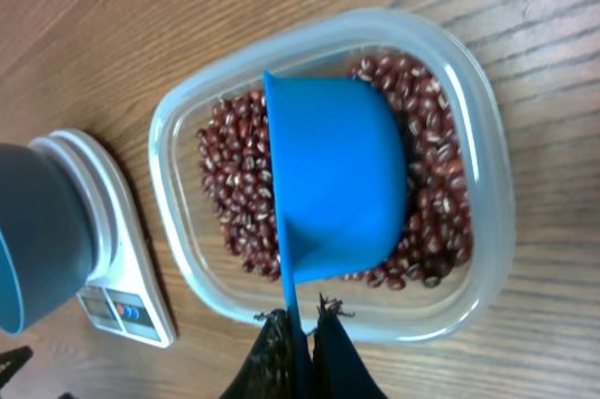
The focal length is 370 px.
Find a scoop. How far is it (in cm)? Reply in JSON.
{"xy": [335, 145], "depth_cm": 12.1}
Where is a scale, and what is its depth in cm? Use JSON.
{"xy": [119, 294], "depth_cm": 35.7}
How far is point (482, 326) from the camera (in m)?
0.189
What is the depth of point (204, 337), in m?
0.332
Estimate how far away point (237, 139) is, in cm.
17.8
